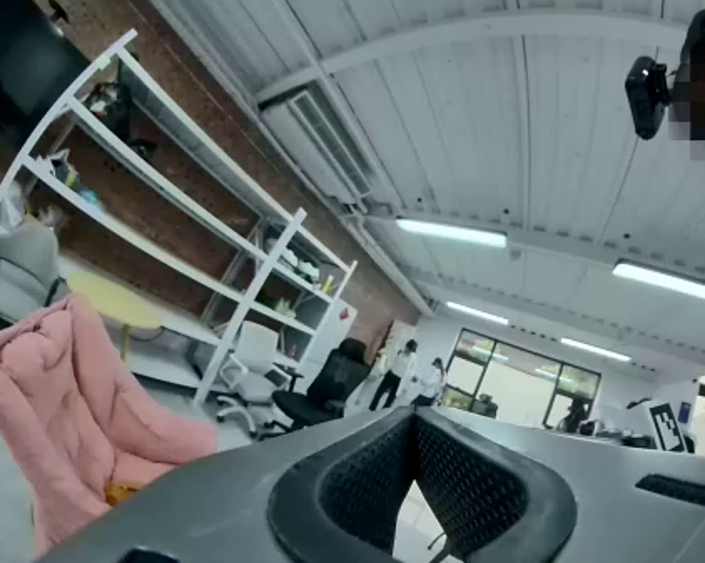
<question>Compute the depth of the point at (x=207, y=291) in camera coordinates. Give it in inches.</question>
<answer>Approximately 103.3 in</answer>
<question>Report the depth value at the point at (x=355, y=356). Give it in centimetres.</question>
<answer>Approximately 250.8 cm</answer>
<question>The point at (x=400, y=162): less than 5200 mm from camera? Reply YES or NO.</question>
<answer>YES</answer>
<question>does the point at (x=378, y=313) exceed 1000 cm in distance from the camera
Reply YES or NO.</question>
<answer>NO</answer>
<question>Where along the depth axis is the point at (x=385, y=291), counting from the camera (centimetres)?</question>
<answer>Approximately 508.4 cm</answer>
